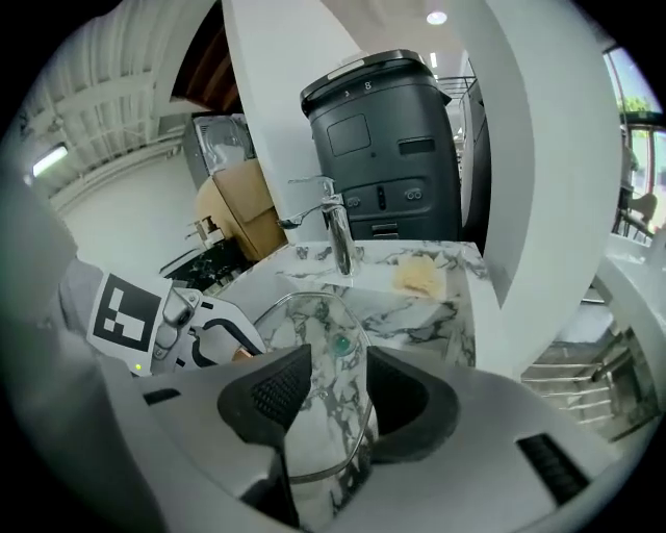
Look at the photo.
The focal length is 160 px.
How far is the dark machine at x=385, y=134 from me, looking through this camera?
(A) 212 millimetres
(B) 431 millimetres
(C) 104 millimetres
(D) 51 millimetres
B
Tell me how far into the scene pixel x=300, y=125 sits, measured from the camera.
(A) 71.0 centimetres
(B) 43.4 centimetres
A
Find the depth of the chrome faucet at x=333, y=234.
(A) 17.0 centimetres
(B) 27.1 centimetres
B
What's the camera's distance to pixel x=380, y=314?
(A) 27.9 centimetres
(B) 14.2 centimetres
A
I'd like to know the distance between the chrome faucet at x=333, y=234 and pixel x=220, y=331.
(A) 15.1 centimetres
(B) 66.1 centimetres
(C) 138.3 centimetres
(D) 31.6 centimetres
D
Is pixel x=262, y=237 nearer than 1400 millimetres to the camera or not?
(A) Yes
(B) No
A
